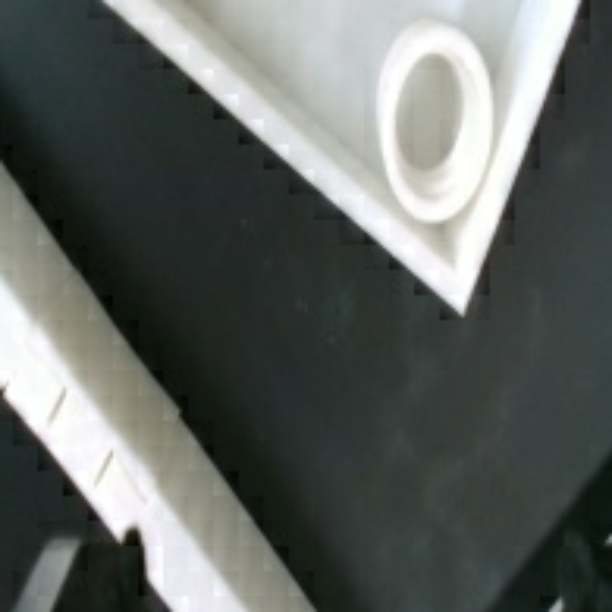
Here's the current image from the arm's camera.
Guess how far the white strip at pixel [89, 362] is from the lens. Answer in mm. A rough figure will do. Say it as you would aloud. One hundred eighty-three millimetres
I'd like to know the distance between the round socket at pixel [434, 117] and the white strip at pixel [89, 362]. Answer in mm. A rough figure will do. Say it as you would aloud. One hundred thirty-three millimetres
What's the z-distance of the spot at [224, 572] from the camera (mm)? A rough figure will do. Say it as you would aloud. One hundred eighty-seven millimetres
